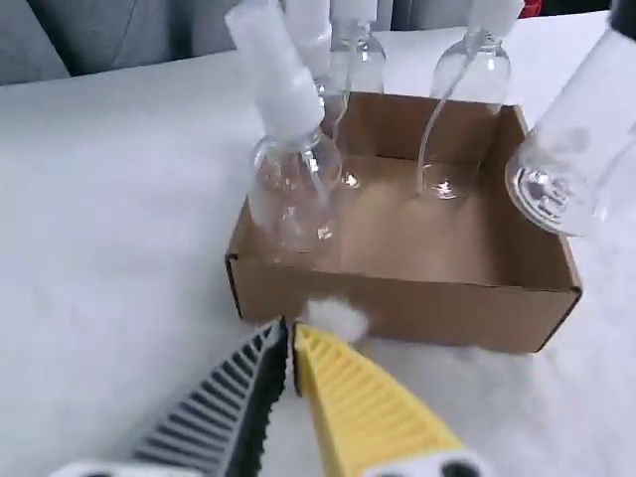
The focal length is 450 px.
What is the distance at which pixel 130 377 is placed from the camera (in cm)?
21.5

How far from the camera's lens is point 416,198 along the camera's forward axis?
304 millimetres

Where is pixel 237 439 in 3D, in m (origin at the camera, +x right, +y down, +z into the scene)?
(-0.015, 0.037, 0.084)

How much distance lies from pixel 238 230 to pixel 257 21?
10.3 cm

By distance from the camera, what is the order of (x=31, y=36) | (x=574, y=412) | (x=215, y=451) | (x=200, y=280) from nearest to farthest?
1. (x=215, y=451)
2. (x=574, y=412)
3. (x=200, y=280)
4. (x=31, y=36)

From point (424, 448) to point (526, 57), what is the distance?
0.460m

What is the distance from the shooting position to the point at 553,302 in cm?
19.7

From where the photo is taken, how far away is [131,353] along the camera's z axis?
0.223m

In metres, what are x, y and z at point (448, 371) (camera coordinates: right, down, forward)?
(0.063, 0.065, 0.220)

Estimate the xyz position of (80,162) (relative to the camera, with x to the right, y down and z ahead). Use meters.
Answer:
(-0.174, -0.056, 0.329)

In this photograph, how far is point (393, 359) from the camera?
22.3 centimetres

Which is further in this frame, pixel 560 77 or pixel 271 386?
pixel 560 77

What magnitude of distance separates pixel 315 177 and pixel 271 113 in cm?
3.2

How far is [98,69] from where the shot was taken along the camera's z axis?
0.447 m

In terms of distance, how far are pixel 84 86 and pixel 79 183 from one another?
0.457ft

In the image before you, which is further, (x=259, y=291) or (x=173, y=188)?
(x=173, y=188)

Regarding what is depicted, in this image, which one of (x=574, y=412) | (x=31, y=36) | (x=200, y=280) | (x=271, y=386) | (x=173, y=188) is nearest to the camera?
(x=271, y=386)

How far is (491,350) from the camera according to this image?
22.8 cm

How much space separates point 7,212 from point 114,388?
0.522ft

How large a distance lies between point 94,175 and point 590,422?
330 millimetres

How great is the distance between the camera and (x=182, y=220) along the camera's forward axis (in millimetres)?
288

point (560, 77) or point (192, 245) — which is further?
point (560, 77)

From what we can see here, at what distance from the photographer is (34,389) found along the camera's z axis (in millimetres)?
210
